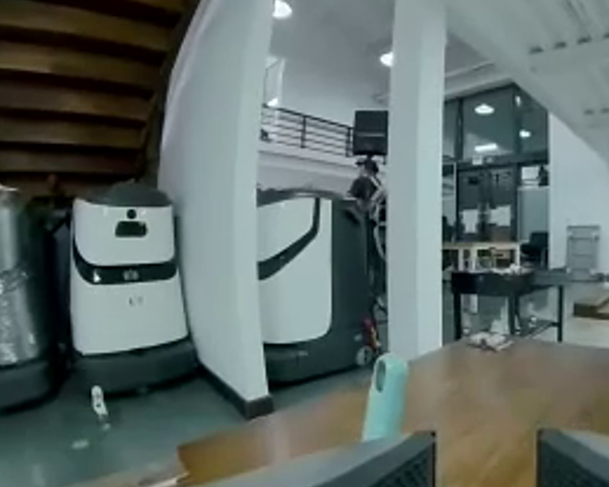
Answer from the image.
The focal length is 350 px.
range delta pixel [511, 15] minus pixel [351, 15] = -12.9 feet.
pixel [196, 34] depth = 8.1 feet.
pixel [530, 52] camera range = 8.4 feet.
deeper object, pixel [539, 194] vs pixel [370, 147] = Pixel [539, 194].
